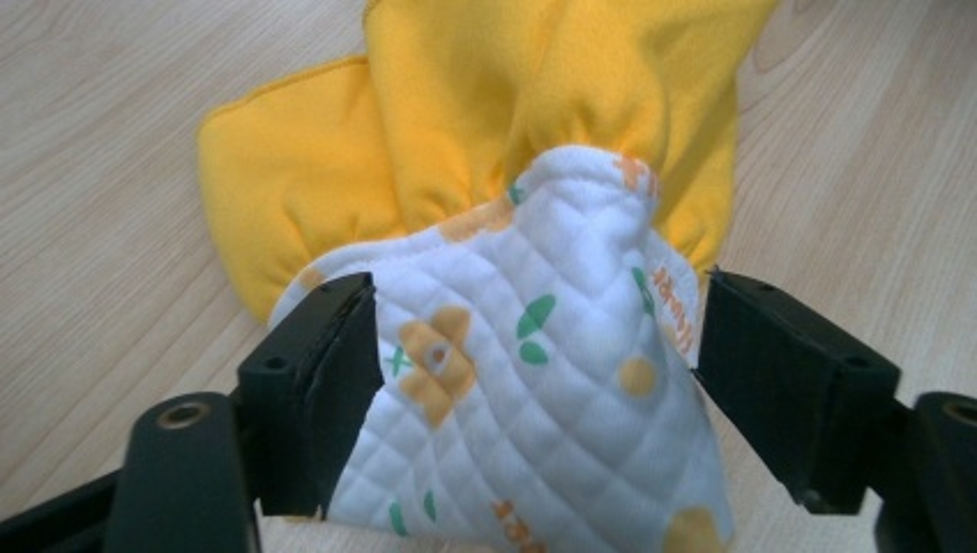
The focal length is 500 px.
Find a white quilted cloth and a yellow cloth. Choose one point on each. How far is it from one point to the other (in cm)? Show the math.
White quilted cloth: at (538, 443), depth ≈ 9.6 cm
Yellow cloth: at (365, 148), depth ≈ 15.2 cm
Difference in the image plane ≈ 8.5 cm
Depth difference = 15.2 − 9.6 = 5.6 cm
Straight-line distance = √(difference in the image plane² + depth difference²) = √(8.5² + 5.6²) = 10.2 cm
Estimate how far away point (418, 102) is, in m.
0.139
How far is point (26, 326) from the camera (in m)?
0.169
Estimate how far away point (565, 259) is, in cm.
9.5
